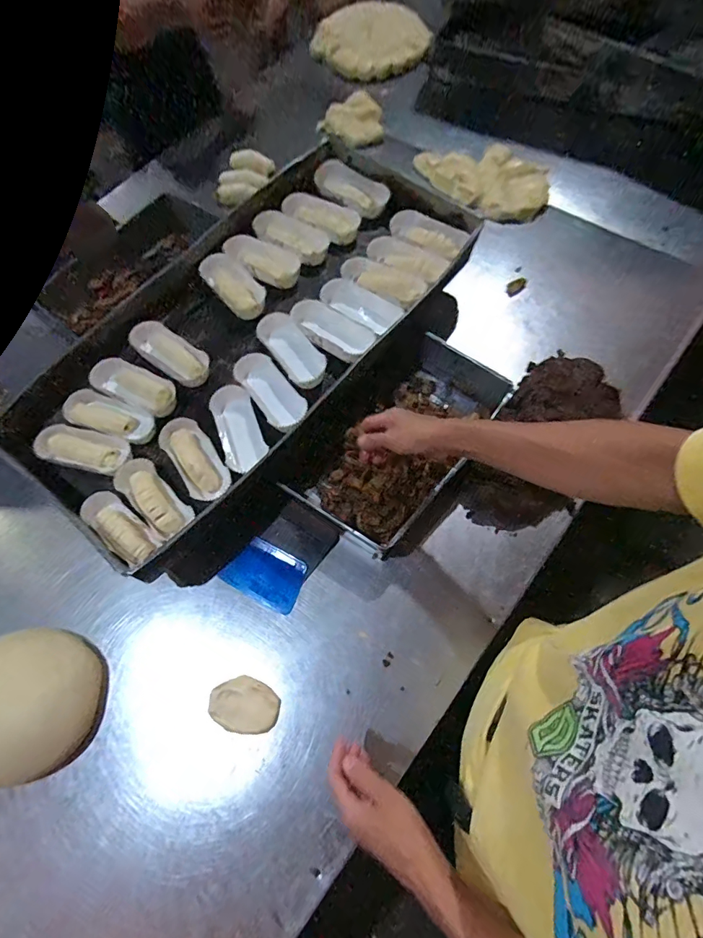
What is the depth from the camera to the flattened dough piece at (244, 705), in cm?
61.1
